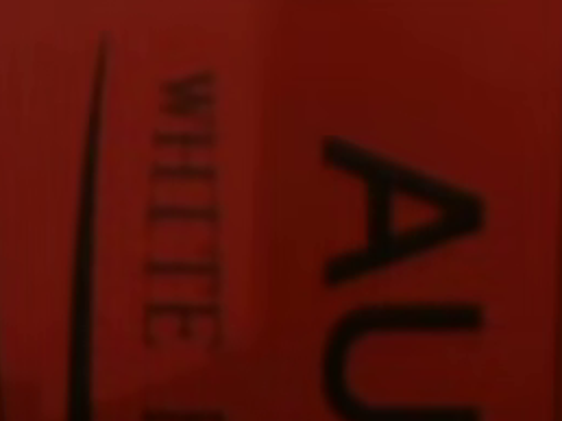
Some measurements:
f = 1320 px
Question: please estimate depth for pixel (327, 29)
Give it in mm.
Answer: About 94 mm.

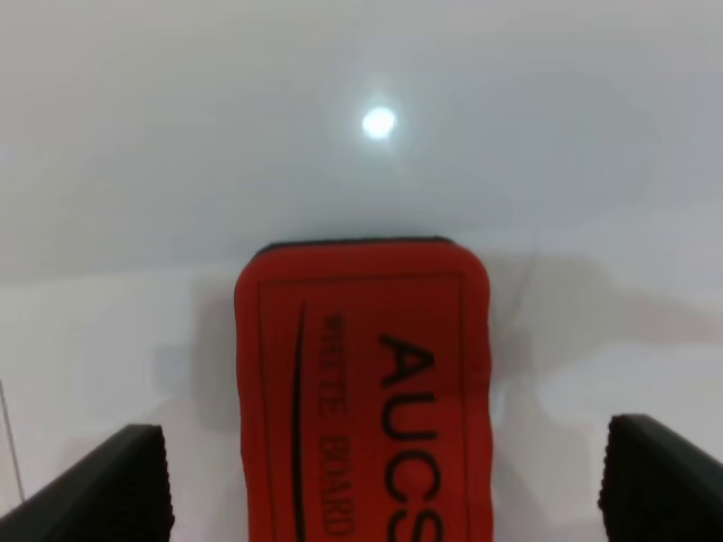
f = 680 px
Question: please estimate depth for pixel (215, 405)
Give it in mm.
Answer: About 159 mm.

